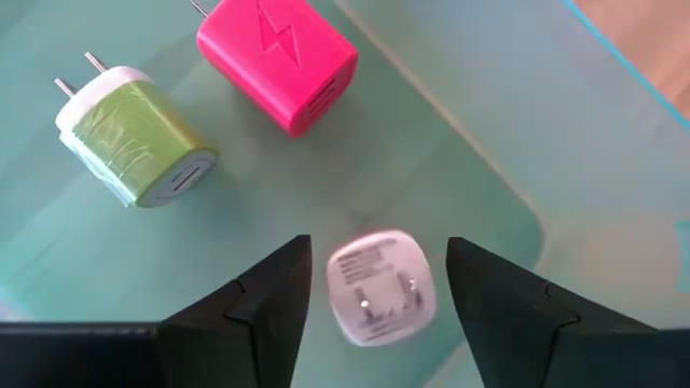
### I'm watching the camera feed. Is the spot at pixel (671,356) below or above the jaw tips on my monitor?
In the picture, the spot at pixel (671,356) is below the jaw tips.

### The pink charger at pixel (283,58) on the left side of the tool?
Yes.

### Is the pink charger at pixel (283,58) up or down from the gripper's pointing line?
You'd move up.

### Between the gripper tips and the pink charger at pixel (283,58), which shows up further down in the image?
In the image, the gripper tips appear further down.

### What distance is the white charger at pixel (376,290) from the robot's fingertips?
Looks like 1.0 centimeters.

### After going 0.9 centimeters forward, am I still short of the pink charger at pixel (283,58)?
Yes.

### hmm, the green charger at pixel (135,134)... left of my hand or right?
I'd say left.

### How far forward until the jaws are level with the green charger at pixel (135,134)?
Something like 1.1 centimeters.

